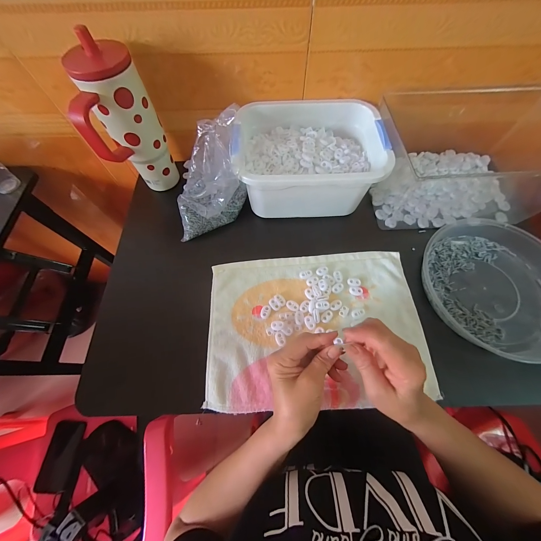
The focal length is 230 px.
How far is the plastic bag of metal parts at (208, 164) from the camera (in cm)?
39.4
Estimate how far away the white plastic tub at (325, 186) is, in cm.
41.7
